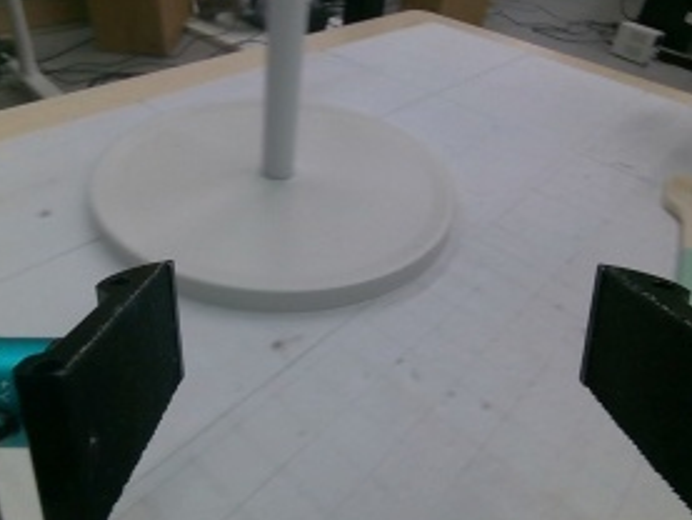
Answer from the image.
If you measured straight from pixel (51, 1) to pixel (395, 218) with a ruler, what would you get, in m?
2.409 m
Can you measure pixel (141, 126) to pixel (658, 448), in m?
0.342 m
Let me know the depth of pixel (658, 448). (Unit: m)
0.083 m
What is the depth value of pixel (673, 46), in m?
2.555 m
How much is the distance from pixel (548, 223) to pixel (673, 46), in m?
2.792 m
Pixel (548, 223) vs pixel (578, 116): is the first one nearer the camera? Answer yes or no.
yes
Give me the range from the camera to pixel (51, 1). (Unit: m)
2.126 m
